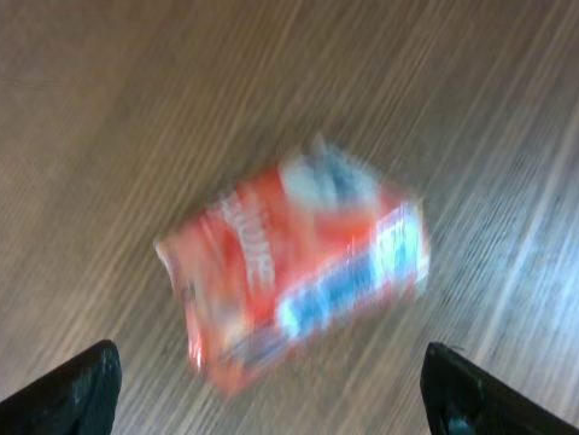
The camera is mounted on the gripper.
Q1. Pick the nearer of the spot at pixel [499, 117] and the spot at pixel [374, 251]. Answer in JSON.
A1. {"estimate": "spot at pixel [374, 251]"}

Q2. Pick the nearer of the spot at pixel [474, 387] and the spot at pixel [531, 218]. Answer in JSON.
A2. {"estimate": "spot at pixel [474, 387]"}

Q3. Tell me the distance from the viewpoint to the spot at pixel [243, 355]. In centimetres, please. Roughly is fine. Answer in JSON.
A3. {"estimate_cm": 15}

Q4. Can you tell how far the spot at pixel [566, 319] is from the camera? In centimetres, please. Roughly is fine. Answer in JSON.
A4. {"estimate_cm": 16}

